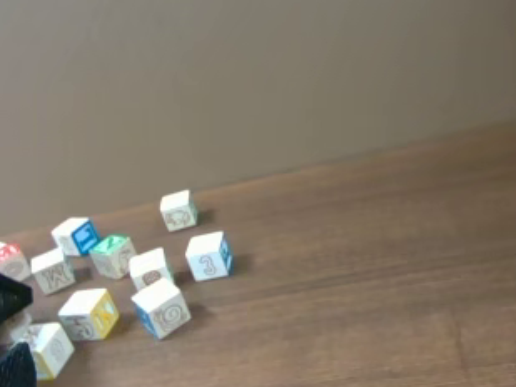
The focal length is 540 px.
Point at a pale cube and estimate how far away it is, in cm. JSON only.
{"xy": [112, 252], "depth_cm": 49.9}
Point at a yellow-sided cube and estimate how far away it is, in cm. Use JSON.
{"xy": [91, 312], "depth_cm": 41.8}
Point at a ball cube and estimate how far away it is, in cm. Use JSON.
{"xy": [176, 204], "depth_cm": 55.4}
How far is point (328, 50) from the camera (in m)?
0.579
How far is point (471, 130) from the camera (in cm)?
60.6
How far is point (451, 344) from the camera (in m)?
0.335
